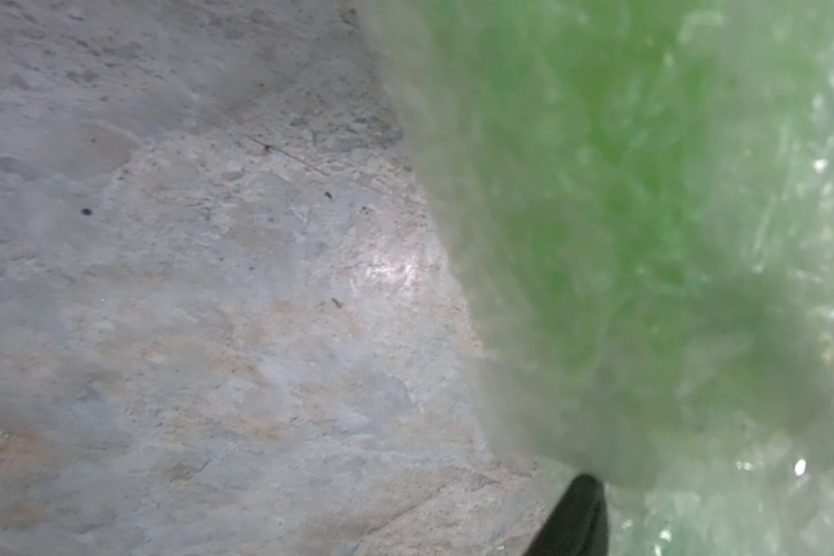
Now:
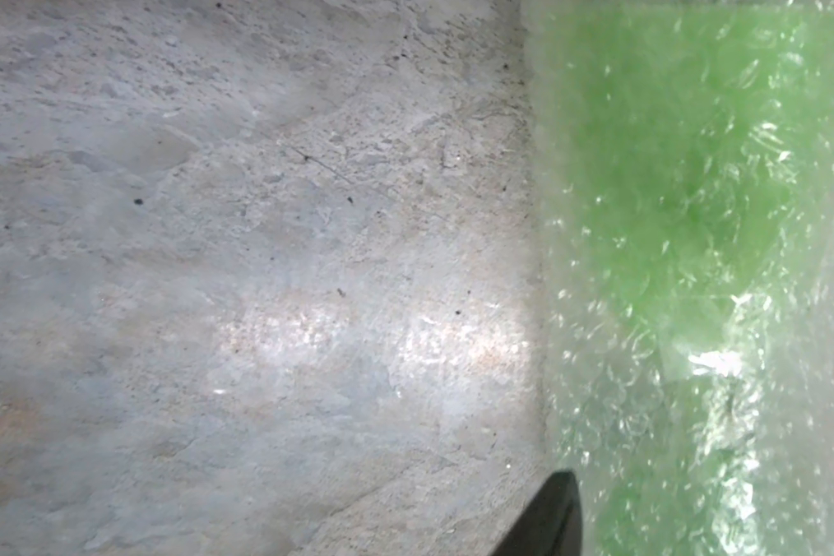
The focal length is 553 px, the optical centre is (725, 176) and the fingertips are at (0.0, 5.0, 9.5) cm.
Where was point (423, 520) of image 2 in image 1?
[468, 537]
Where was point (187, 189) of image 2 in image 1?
[138, 194]
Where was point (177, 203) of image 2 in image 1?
[130, 211]
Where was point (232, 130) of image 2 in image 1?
[173, 119]
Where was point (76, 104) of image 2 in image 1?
out of view
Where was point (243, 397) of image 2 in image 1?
[251, 418]
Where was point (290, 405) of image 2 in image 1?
[304, 425]
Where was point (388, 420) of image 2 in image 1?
[414, 438]
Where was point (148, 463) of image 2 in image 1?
[166, 486]
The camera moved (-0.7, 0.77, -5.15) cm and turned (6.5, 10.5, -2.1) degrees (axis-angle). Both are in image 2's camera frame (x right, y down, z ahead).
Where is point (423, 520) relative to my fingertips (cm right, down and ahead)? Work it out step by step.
Same point in image 1: (468, 537)
Lens distortion: small
With the camera's turn undone = (468, 537) rotated by (-6.5, -10.5, 2.1) degrees = (280, 674)
Shift in y = 674 - 520 = 154 px
Pixels from centre = 674 - 176 = 498 px
Depth = (focal length * move down - pixels from centre * move ahead) / shift = (553 * 0.77 - 498 * (-5.15)) / 154 = (425.81 - (-2564.7)) / 154 = 2990.51 / 154 = 19.4 cm
Right of the camera ~ -10.6 cm
Down from the camera ~ 11.3 cm
Offset = (right, down, depth) - fingertips = (-10.6, 11.3, 19.4) - (0.0, 5.0, 9.5) = (-10.6, 6.3, 9.9) cm
Between the fingers? no
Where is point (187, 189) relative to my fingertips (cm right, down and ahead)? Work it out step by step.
Same point in image 1: (138, 194)
Lens distortion: small
With the camera's turn undone = (138, 194) rotated by (-6.5, -10.5, 2.1) degrees = (-143, 241)
Shift in x = -143 - 187 = -330 px
Pixels from centre = -143 - 725 = -868 px
Depth = (focal length * move right - pixels from centre * move ahead) / shift = (553 * (-0.7) - (-868) * (-5.15)) / (-330) = (-387.1 - 4470.2) / (-330) = -4857.3 / (-330) = 14.7 cm
Right of the camera = (x - centre x) * depth / focal length = (187 - 725) * 14.7 / 553 = -14.3 cm
Down from the camera = (y - centre y) * depth / focal length = (189 - 176) * 14.7 / 553 = 0.3 cm
Offset = (right, down, depth) - fingertips = (-14.3, 0.3, 14.7) - (0.0, 5.0, 9.5) = (-14.3, -4.7, 5.2) cm
Between the fingers? no
